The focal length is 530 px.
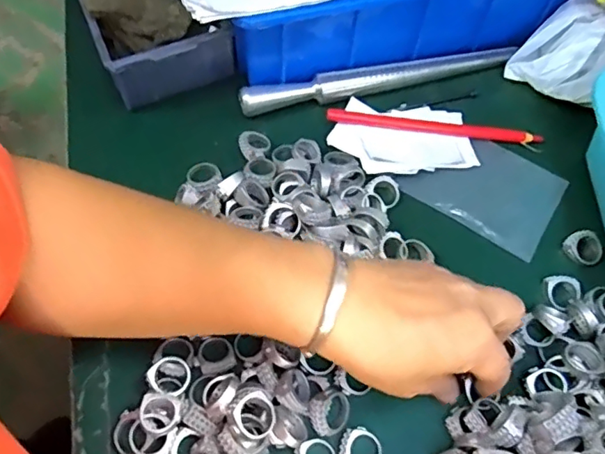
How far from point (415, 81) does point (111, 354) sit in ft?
0.998

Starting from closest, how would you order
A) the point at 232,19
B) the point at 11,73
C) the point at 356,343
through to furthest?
the point at 356,343 → the point at 232,19 → the point at 11,73

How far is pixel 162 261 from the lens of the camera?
0.839 feet

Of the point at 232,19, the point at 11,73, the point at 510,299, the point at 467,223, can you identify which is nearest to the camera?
the point at 510,299

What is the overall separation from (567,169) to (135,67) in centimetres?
32.8

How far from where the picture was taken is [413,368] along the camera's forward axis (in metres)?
0.257

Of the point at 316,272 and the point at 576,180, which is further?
the point at 576,180

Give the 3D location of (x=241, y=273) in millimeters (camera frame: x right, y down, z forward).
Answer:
(-29, 22, 253)

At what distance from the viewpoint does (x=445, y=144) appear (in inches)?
15.92

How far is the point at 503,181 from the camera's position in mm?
398

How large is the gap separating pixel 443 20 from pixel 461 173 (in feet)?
0.383

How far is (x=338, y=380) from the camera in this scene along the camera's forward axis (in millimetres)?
320

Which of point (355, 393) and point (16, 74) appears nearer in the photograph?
point (355, 393)

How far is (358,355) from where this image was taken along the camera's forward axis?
0.830ft

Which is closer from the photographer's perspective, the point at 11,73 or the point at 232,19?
the point at 232,19

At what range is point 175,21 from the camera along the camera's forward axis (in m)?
0.395

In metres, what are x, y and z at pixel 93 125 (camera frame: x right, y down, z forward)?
(-0.161, -0.078, 0.413)

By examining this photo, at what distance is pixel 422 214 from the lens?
1.261 ft

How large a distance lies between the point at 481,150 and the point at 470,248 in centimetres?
8.4

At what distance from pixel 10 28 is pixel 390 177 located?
171.2 cm

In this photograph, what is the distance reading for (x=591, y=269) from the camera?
14.57 inches

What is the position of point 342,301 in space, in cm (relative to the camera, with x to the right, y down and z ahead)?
(1.9, 3.5, 25.1)

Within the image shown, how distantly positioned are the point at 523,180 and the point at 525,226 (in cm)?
3.9
